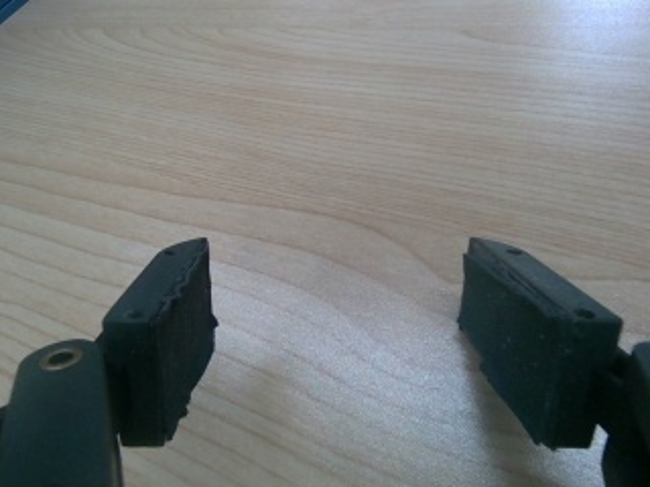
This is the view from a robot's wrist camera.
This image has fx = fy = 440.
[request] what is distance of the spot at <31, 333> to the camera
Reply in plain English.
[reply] That's 13.6 cm.
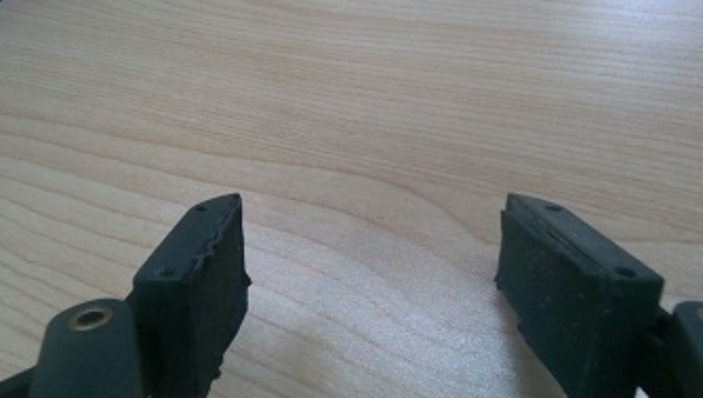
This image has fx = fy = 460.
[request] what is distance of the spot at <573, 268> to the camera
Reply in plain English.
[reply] That's 7.2 cm.
